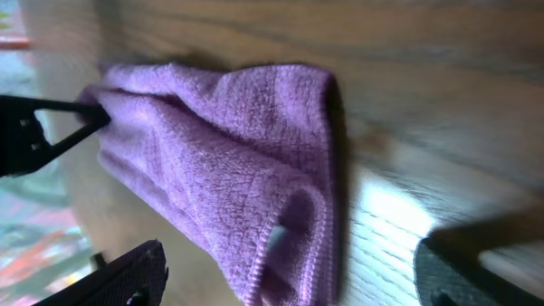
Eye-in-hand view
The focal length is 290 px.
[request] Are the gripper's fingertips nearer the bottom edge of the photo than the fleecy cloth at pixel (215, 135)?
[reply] Yes.
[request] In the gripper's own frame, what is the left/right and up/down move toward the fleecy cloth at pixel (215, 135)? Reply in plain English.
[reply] That's 36 mm left and 19 mm up.
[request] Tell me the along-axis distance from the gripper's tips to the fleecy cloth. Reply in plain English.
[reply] I'd say 65 mm.
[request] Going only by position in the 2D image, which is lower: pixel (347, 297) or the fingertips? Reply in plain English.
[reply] Pixel (347, 297) is lower in the 2D image.
